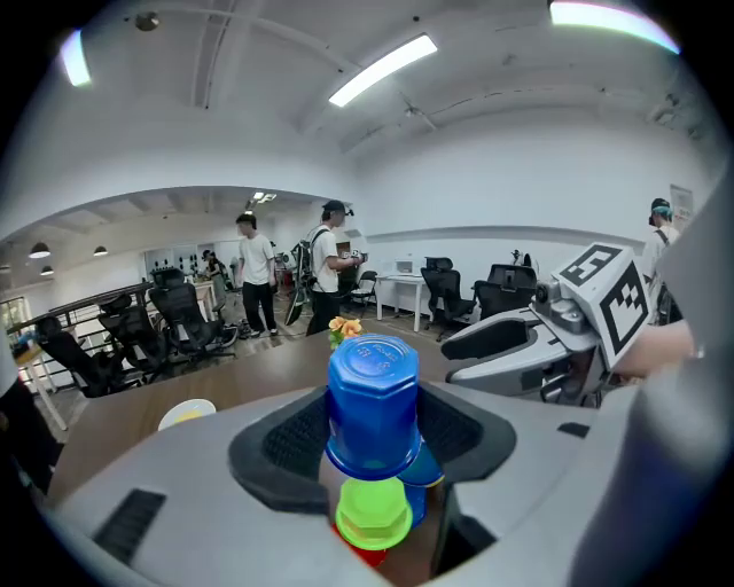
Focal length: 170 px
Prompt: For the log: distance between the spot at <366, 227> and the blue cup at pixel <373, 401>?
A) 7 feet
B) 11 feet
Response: B

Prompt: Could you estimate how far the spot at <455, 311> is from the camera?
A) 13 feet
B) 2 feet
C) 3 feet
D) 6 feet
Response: D

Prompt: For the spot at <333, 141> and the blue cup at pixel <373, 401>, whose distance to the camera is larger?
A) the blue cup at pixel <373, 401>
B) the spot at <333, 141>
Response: B

